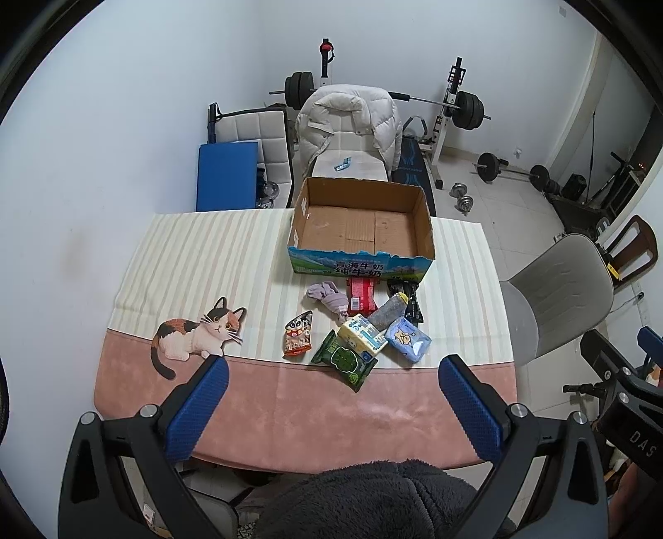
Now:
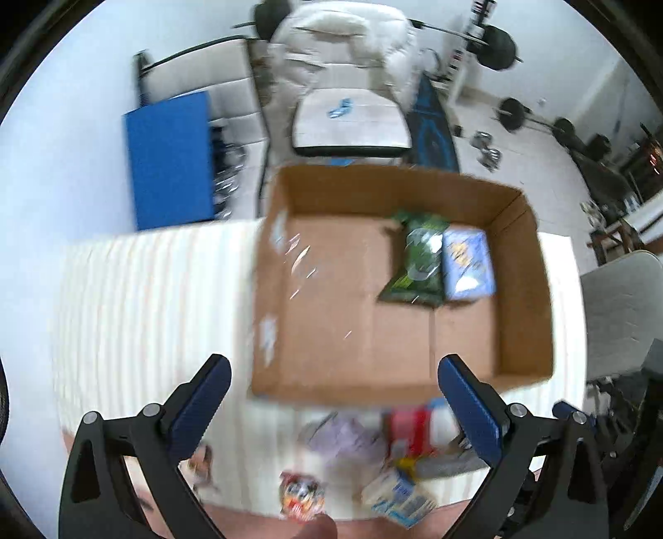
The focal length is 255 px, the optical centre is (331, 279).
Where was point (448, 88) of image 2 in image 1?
[431, 149]
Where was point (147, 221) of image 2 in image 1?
hidden
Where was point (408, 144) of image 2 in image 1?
hidden
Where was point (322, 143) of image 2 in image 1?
hidden
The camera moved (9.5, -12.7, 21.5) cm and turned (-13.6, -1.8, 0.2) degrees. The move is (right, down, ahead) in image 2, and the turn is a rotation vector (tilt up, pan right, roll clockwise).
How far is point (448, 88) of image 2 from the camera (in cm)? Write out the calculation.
In image 1: (431, 149)
Lens distortion: too large to triangulate
Depth by eye ≈ 130.2 cm
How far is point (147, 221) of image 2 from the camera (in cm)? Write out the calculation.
In image 1: hidden, so can't triangulate
Depth by eye ≈ 64.8 cm
